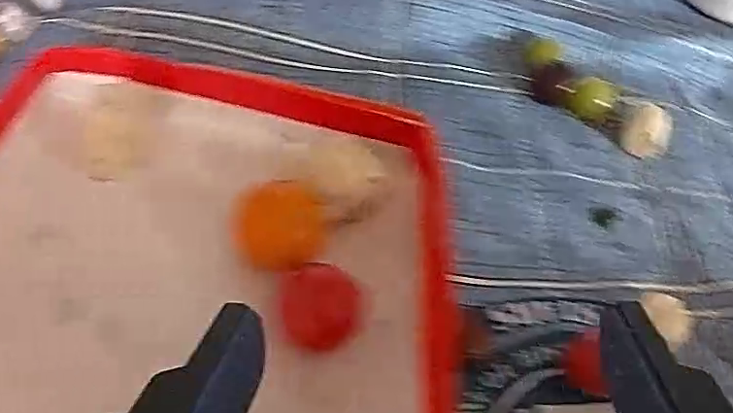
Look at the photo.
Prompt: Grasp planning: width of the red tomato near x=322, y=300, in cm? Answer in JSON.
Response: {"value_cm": 3}

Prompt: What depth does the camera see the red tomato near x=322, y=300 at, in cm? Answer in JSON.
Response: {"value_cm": 20}

